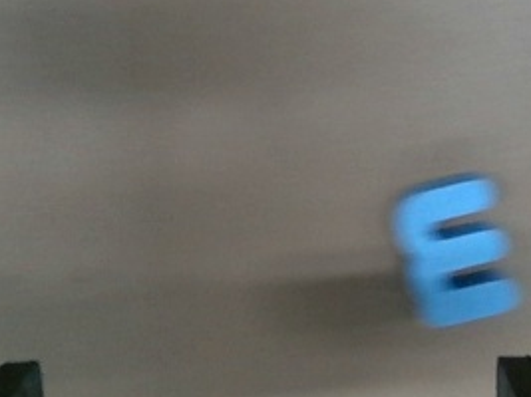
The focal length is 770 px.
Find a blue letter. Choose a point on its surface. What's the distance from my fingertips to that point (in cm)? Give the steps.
Where the fingertips would meet: at (271, 370), depth ≈ 16.4 cm
Blue letter: at (454, 253), depth ≈ 19.5 cm
Ahead = object depth - fingertip depth = 19.5 - 16.4 = 3.1 cm
Right of the fingertips ≈ 4.4 cm
Down from the fingertips ≈ -1.8 cm
Total distance = sqrt(ahead^2 + right^2 + down^2) = sqrt(3.1^2 + 4.4^2 + (-1.8)^2) = 5.7 cm
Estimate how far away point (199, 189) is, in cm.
20.0
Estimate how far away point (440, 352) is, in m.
0.206
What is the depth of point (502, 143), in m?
0.197
